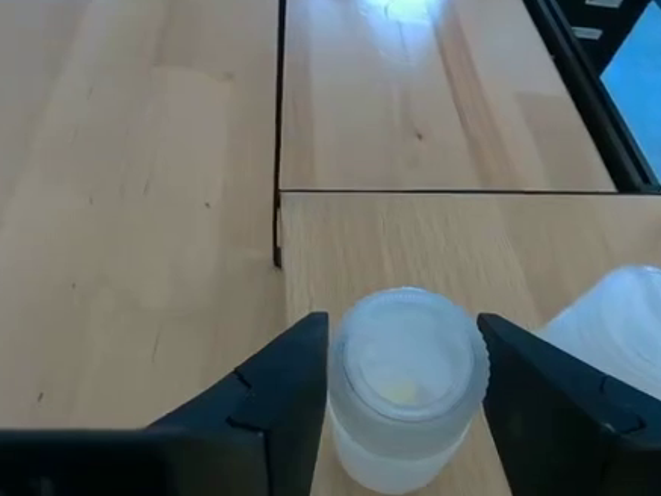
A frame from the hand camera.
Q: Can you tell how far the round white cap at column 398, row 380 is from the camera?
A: 3.8 in
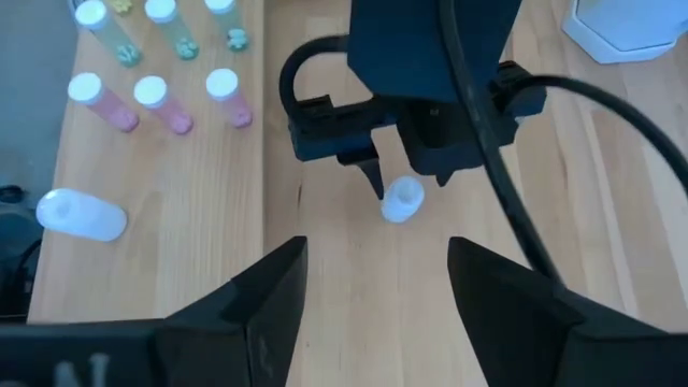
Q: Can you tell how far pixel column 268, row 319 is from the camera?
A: 2.7 in
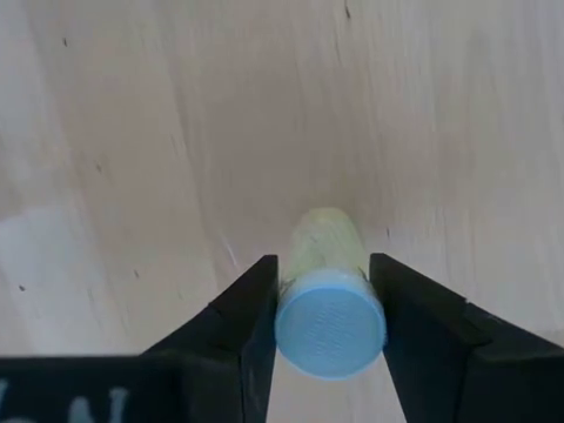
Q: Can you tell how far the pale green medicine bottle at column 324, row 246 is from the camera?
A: 4.4 in
